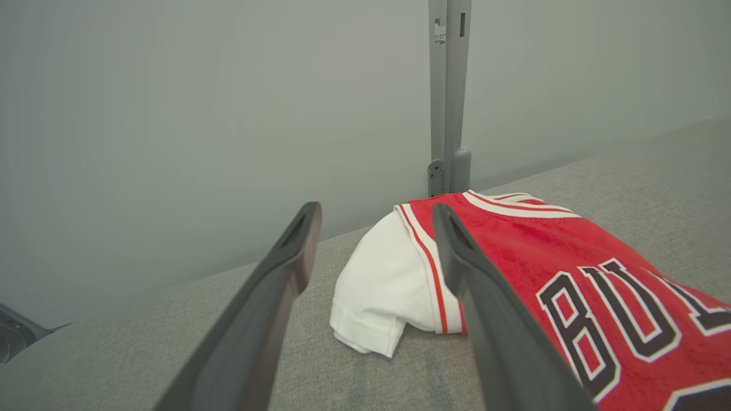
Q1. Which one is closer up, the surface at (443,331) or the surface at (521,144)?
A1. The surface at (443,331).

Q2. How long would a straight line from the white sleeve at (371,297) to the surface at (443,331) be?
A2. 0.056 metres.

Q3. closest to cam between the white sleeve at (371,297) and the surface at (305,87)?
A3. The white sleeve at (371,297).

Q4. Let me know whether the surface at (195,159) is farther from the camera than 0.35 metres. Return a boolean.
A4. True

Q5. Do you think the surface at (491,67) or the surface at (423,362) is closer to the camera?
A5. The surface at (423,362).

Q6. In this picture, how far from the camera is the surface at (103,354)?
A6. 0.236 metres.

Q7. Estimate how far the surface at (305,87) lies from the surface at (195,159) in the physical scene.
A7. 0.227 metres.

